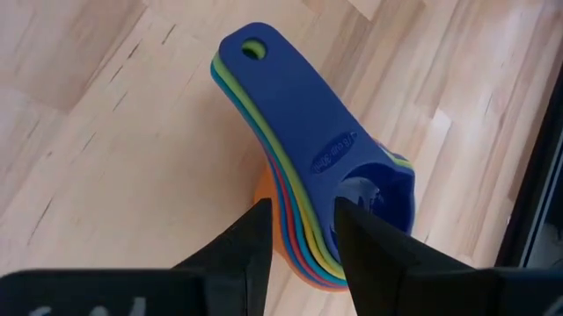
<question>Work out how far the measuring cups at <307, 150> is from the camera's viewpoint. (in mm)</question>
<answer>approx. 122 mm</answer>
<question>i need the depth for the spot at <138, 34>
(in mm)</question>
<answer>approx. 156 mm</answer>
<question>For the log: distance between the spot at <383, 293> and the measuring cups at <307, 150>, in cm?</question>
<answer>approx. 6.6 cm</answer>
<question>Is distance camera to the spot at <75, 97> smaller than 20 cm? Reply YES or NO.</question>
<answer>YES</answer>
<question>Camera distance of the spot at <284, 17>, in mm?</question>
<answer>approx. 190 mm</answer>
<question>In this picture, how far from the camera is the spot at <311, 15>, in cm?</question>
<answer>approx. 19.8 cm</answer>
